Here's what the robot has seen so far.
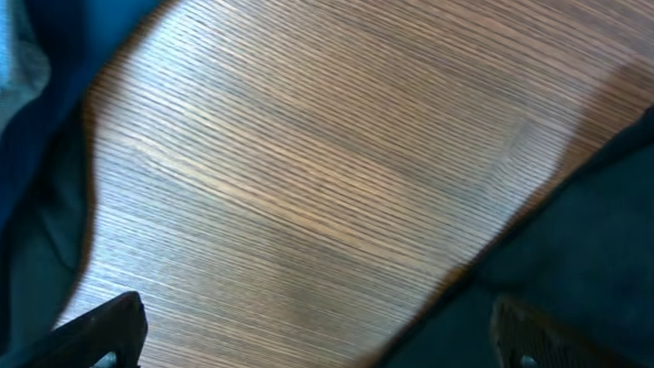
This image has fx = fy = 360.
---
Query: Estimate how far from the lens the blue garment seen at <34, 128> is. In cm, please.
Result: 14.5 cm.
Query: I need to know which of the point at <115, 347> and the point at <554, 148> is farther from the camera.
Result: The point at <554, 148>.
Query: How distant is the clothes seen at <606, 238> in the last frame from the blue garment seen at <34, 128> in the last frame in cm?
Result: 28.2 cm.
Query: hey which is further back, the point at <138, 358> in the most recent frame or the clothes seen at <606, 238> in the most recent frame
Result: The clothes seen at <606, 238> in the most recent frame.
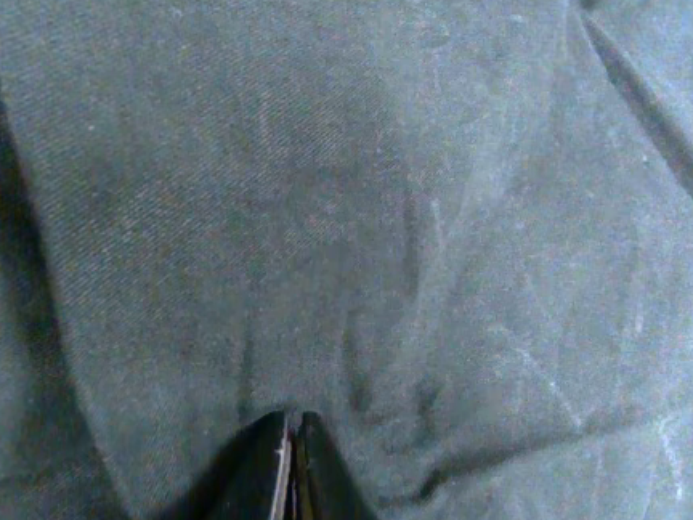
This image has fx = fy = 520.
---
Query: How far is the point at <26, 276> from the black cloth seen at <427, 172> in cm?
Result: 8.5 cm.
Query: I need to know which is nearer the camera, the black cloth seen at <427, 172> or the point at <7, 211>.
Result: The point at <7, 211>.
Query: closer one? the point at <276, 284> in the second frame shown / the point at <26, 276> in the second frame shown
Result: The point at <26, 276> in the second frame shown.
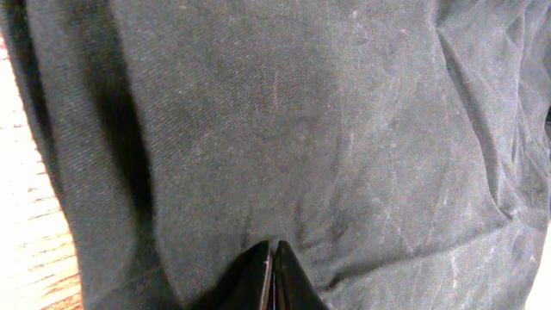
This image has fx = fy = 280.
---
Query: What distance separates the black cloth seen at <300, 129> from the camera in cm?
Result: 11.2 cm.
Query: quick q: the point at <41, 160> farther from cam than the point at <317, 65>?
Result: No.
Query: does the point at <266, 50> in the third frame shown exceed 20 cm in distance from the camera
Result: No.
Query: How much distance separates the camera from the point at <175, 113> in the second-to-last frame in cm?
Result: 9.0 cm.
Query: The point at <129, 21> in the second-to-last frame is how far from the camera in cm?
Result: 8.5 cm.
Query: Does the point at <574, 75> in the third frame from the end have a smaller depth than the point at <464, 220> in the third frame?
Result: Yes.
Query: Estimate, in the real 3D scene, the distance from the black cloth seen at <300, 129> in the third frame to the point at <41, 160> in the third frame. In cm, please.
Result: 8.1 cm.
